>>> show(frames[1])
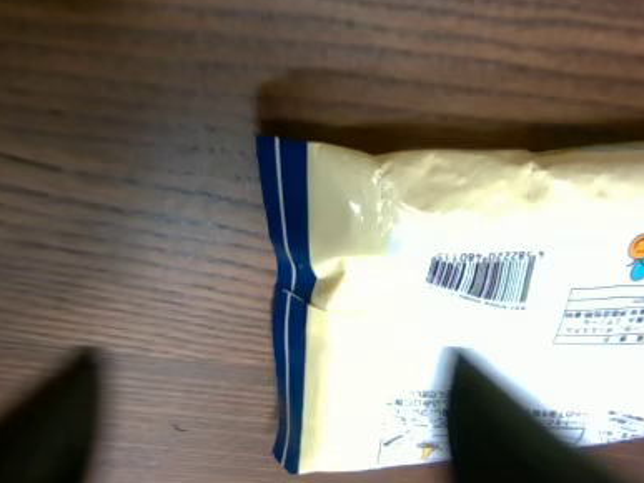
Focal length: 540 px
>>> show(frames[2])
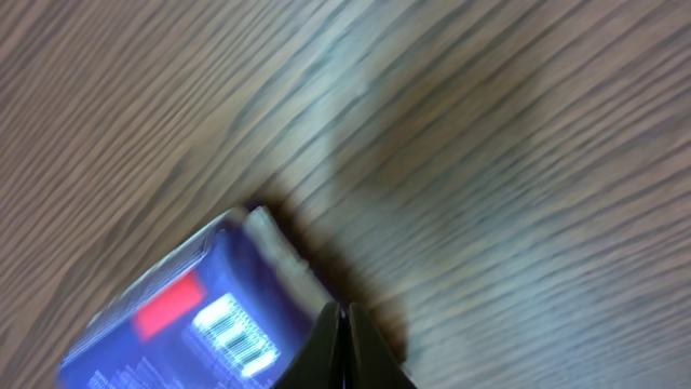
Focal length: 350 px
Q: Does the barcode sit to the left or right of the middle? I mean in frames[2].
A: left
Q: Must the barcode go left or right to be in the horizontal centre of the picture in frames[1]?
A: left
